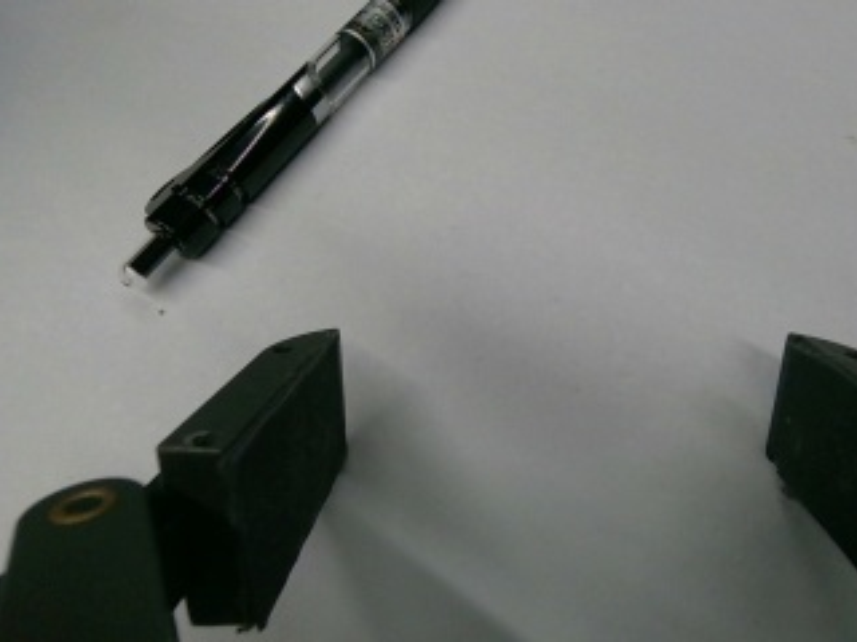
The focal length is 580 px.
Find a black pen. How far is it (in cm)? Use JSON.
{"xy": [207, 193], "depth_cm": 11.9}
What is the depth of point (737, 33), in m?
0.16
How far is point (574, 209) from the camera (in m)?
0.13
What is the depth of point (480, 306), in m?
0.12
